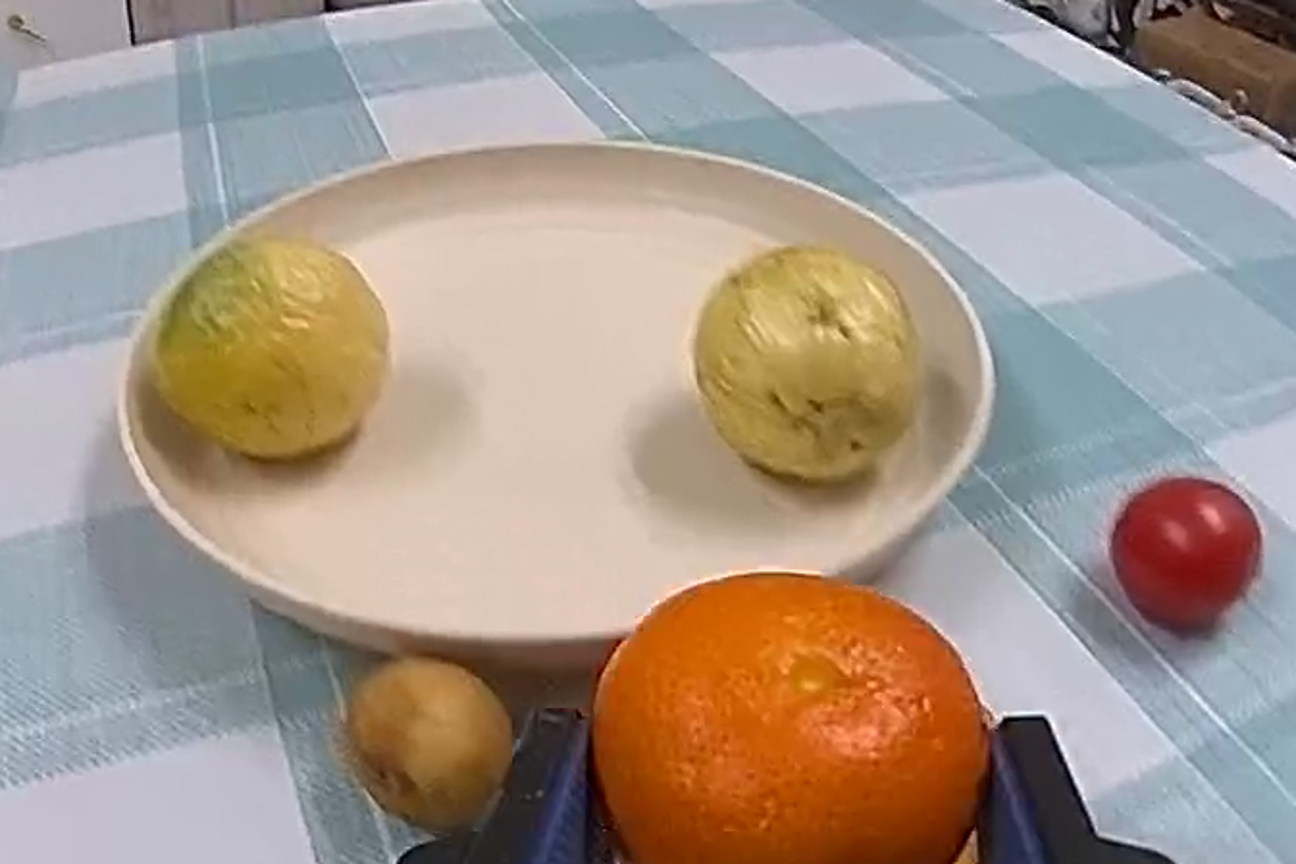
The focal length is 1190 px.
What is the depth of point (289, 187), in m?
0.41
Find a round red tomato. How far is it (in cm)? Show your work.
Pixel: (1189, 537)
Edge pixels: (1133, 602), (1238, 497)
Span in pixels = √((1238 − 1133)² + (602 − 497)²) = 148 px
Real span ≈ 3.5 cm
Distance from the camera = focal length × real span ÷ span in pixels = 1190 × 3.5 ÷ 148 = 28.1 cm
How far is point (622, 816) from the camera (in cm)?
11.9
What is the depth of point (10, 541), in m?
0.25
